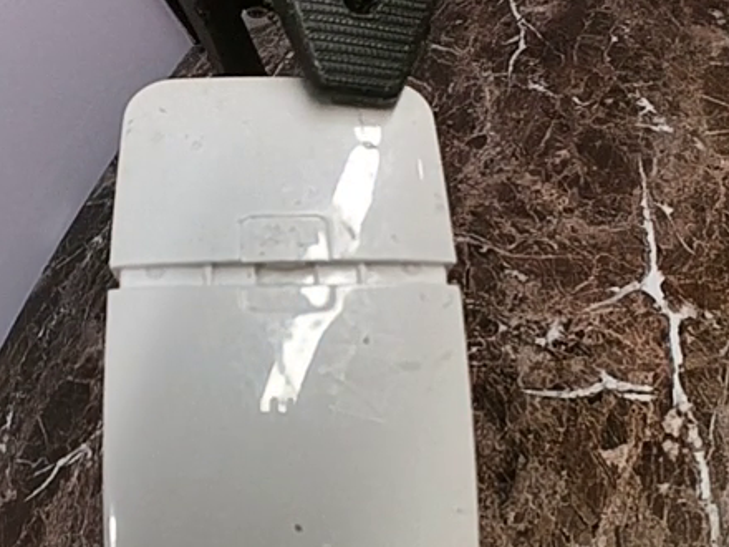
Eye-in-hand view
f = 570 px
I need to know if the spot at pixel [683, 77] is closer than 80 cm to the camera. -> yes
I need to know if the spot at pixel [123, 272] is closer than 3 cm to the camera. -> no
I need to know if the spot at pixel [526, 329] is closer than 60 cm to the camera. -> yes
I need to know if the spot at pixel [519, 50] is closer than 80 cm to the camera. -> yes
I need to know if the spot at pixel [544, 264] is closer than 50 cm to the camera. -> yes
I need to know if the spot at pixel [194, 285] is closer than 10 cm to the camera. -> yes
